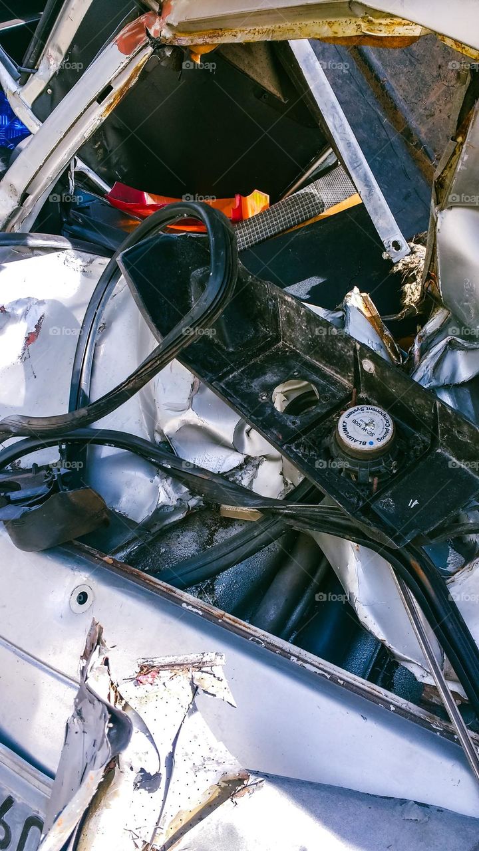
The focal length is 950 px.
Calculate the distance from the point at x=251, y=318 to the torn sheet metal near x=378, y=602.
About 30.9 centimetres
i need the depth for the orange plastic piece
About 139.9 centimetres
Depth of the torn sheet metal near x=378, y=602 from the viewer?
About 82.8 centimetres
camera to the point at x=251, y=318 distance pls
About 95.2 centimetres
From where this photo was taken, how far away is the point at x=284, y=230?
About 124.7 centimetres
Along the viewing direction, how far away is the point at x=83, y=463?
About 94.2 centimetres
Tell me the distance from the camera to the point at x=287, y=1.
About 79.4 centimetres
